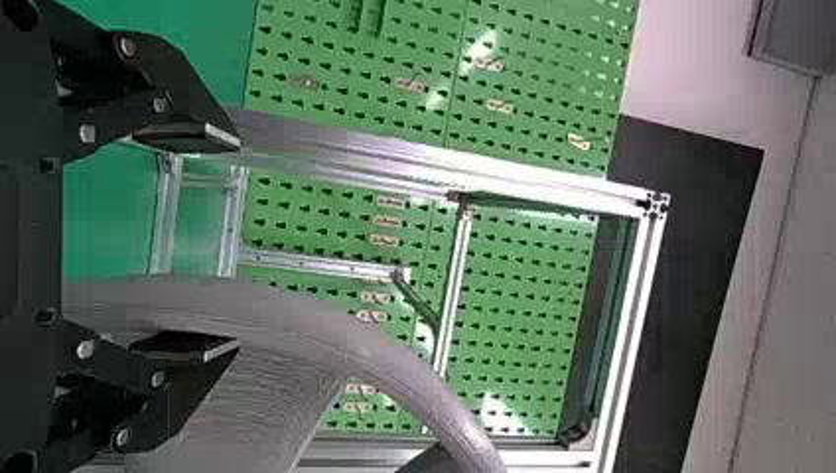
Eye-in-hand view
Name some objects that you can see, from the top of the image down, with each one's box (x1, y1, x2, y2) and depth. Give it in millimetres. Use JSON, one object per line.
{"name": "green perforated board", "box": [246, 0, 465, 144], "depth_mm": 1047}
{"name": "green perforated board", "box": [446, 0, 637, 175], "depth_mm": 1152}
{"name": "aluminum profile frame", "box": [189, 108, 670, 473], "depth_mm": 235}
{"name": "black panel", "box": [609, 118, 763, 473], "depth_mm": 1386}
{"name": "aluminum profile frame", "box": [148, 154, 248, 278], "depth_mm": 570}
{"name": "green perforated board", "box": [243, 171, 442, 268], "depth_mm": 1038}
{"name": "green perforated board", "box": [420, 201, 457, 311], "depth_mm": 1129}
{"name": "aluminum profile frame", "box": [432, 205, 473, 376], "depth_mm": 671}
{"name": "green perforated board", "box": [448, 209, 595, 436], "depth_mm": 1214}
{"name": "aluminum profile frame", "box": [239, 244, 412, 284], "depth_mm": 1001}
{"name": "green perforated board", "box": [239, 266, 422, 434], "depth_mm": 1129}

